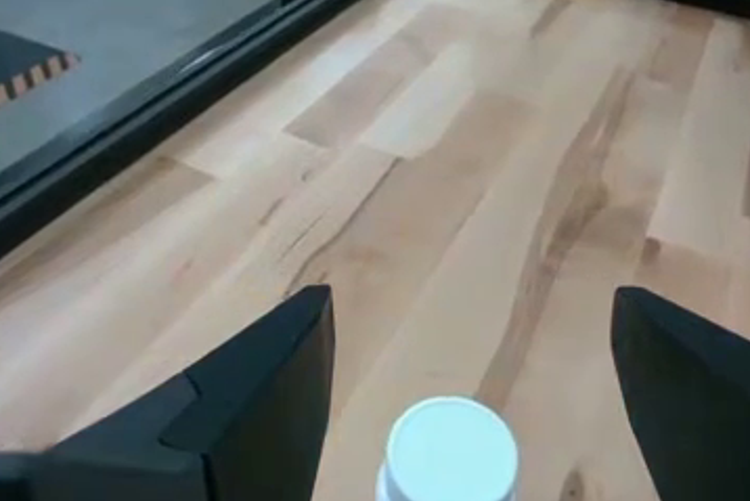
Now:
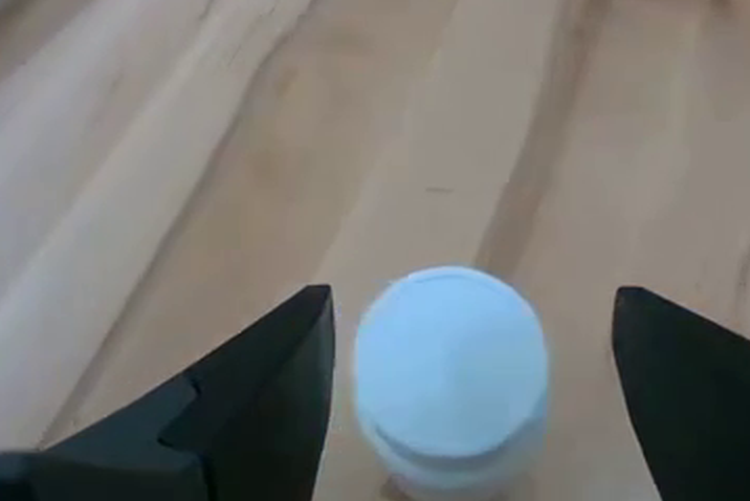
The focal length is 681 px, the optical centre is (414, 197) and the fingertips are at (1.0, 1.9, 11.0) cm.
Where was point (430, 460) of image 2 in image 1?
out of view
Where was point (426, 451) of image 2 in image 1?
out of view
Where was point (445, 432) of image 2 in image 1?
[444, 496]
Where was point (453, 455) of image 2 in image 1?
out of view
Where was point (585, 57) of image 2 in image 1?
[550, 286]
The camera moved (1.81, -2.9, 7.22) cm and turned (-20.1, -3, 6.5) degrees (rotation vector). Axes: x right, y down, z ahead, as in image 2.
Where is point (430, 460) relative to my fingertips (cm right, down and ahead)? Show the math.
Match in image 1: out of view, so can't triangulate
Depth by eye ≈ 11.9 cm
Right of the camera = (x - centre x) * depth / focal length = (430 - 414) * 11.9 / 681 = 0.3 cm
Down from the camera = (y - centre y) * depth / focal length = (460 - 197) * 11.9 / 681 = 4.6 cm
From the fingertips = (right, down, depth) - fingertips = (0.3, 4.6, 11.9) - (1.0, 1.9, 11.0) = (-0.7, 2.7, 0.9) cm
Between the fingers? no
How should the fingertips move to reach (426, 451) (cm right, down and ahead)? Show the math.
Match in image 1: out of view, so can't triangulate
Depth by eye ≈ 11.7 cm
Right of the camera = (x - centre x) * depth / focal length = (426 - 414) * 11.7 / 681 = 0.2 cm
Down from the camera = (y - centre y) * depth / focal length = (451 - 197) * 11.7 / 681 = 4.4 cm
From the fingertips = (right, down, depth) - fingertips = (0.2, 4.4, 11.7) - (1.0, 1.9, 11.0) = (-0.8, 2.5, 0.7) cm
Between the fingers? no
